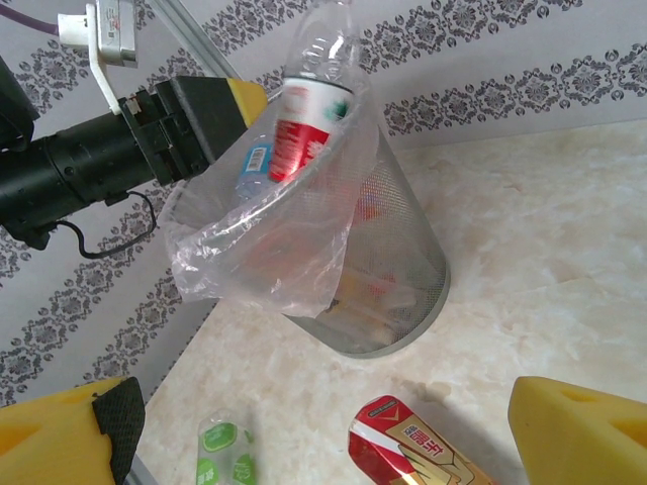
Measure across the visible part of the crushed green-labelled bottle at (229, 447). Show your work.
True size ~ 6.9 cm
Edges: (198, 447), (253, 447)
Apparent size = 253 - 198 = 55 px
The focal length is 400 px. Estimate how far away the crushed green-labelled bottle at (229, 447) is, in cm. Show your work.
Depth = focal length * true size / apparent size = 400 * 6.9 / 55 = 50.2 cm
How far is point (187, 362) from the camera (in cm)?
74.5
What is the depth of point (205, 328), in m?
0.782
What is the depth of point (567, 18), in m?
0.461
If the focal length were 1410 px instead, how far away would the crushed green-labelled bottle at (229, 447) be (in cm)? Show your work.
Depth = focal length * true size / apparent size = 1410 * 6.9 / 55 = 176.9 cm
